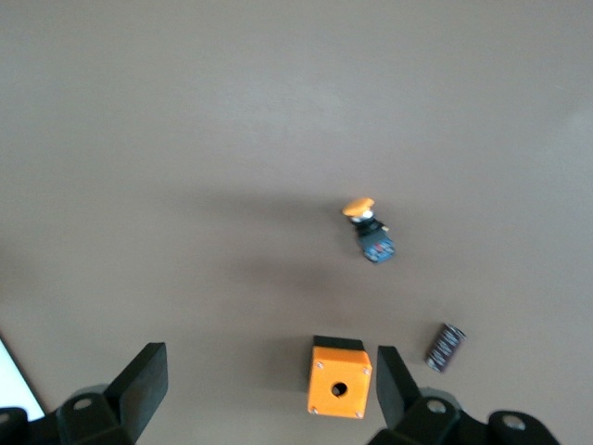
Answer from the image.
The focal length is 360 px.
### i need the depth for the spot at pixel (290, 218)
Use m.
about 0.475 m

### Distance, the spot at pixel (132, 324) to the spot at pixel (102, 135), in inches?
about 10.3 in

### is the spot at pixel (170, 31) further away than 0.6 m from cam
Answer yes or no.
no

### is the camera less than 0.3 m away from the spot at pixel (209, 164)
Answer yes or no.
no

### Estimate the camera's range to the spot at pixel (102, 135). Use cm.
about 45.6 cm

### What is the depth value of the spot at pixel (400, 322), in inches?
about 19.8 in

